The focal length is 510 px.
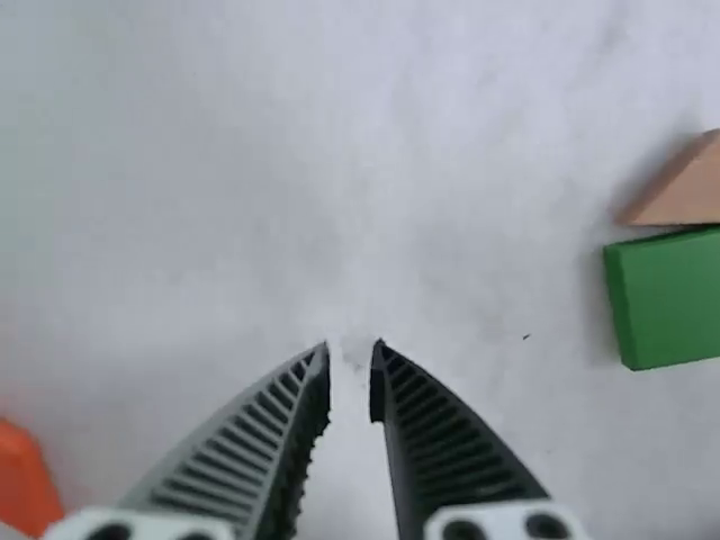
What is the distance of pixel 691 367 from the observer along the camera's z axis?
14.3 centimetres

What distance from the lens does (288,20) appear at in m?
0.136

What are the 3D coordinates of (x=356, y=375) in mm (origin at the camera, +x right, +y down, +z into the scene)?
(-1, 31, 149)

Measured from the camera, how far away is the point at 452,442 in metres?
0.092

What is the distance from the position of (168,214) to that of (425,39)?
0.281ft

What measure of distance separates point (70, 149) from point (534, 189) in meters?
0.131

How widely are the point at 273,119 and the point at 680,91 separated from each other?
10.7cm

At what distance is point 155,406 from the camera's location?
155mm

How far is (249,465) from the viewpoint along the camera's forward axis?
0.087 m

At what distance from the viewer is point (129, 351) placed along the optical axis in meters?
0.153

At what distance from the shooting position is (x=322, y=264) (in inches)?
5.70

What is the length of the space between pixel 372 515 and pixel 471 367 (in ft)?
0.184

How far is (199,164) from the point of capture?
143 millimetres

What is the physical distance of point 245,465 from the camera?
3.41 inches

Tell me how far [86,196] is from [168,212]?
24 millimetres

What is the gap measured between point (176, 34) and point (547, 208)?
11.1 centimetres

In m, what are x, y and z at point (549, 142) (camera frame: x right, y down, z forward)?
(0.050, -0.034, 0.136)

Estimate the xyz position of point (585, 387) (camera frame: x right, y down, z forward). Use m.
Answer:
(0.064, 0.033, 0.145)
